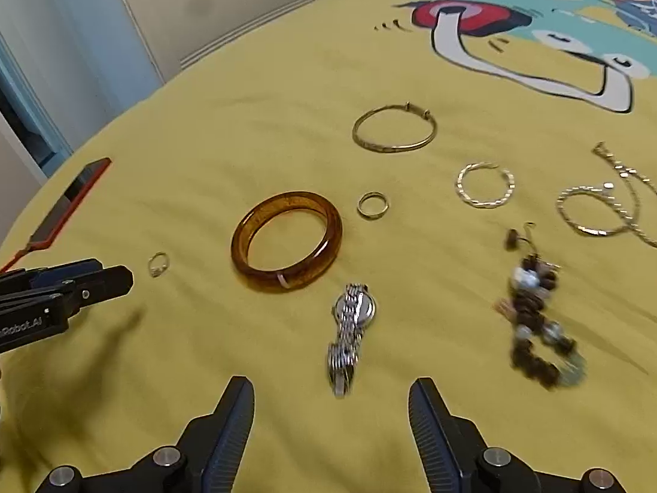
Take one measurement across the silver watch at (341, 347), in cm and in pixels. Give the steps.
Real span: about 5.8 cm
Edges: (329, 383), (363, 284)
Apparent span = sqrt((363 - 329)^2 + (383 - 284)^2) = 105 px
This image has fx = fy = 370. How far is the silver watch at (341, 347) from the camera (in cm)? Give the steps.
Distance from the camera = focal length * real span / apparent span = 370 * 5.8 / 105 = 20.4 cm
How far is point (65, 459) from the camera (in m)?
0.184
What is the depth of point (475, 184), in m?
0.227
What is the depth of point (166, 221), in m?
0.288
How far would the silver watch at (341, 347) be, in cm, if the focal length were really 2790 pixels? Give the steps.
Distance from the camera = focal length * real span / apparent span = 2790 * 5.8 / 105 = 154.1 cm
